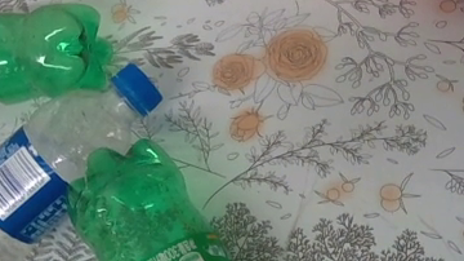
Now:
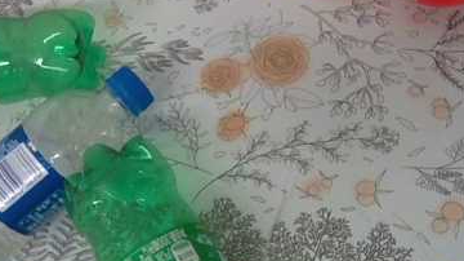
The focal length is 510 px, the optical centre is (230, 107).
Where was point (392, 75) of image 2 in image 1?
[418, 69]
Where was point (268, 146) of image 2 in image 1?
[284, 147]
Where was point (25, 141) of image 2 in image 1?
[25, 145]
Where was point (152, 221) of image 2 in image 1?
[161, 229]
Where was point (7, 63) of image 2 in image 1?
[7, 62]
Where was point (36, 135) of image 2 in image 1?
[38, 137]
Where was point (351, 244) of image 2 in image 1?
[375, 254]
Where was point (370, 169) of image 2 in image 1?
[395, 172]
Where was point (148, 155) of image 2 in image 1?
[156, 159]
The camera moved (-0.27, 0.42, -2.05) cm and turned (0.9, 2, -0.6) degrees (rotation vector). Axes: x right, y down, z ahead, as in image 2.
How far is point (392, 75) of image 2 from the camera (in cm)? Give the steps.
In image 1: (418, 69)
Lens distortion: small
With the camera's turn undone = (418, 69) rotated by (-0.9, -2, 0.6) degrees = (398, 79)
Disparity in x = 398 - 392 = 6 px, too small to triangulate
Estimated depth ≈ 32.2 cm
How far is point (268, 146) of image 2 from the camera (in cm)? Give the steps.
In image 1: (284, 147)
Lens distortion: small
With the camera's turn undone = (284, 147) rotated by (-0.9, -2, 0.6) degrees = (266, 155)
Disparity in y = 155 - 146 = 9 px, too small to triangulate
Estimated depth ≈ 31.9 cm
